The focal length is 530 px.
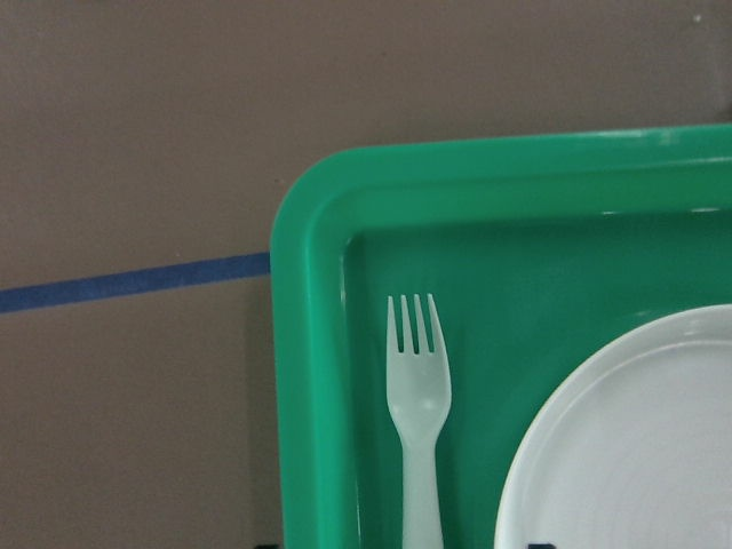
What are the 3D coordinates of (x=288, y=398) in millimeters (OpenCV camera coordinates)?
(-28, 44, 191)

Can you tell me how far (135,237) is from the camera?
23.4cm

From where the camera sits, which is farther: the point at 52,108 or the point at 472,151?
the point at 52,108

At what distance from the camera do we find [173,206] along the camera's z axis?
235mm

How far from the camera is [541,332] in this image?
0.214 meters

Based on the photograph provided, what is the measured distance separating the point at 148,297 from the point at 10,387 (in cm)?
7.3

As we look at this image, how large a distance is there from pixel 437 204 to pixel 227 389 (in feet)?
0.390

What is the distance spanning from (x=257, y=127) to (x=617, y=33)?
0.529 feet

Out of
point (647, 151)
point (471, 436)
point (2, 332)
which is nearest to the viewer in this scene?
point (647, 151)

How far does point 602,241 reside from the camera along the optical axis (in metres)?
0.215

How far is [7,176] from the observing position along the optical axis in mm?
239

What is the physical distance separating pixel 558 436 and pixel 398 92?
0.515ft

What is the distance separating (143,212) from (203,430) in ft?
0.326

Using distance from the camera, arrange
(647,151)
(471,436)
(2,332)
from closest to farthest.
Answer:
(647,151)
(471,436)
(2,332)

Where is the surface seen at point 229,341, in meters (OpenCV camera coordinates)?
(-0.059, 0.028, 0.230)

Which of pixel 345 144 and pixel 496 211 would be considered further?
pixel 345 144

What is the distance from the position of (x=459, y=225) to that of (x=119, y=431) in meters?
0.170

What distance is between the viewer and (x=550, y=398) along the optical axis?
0.198m

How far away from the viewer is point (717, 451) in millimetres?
204

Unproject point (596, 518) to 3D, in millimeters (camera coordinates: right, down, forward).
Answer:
(89, 93, 204)

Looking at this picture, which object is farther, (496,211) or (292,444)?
(496,211)

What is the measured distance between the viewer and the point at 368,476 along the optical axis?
21.2 centimetres

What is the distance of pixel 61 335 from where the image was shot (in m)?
0.233
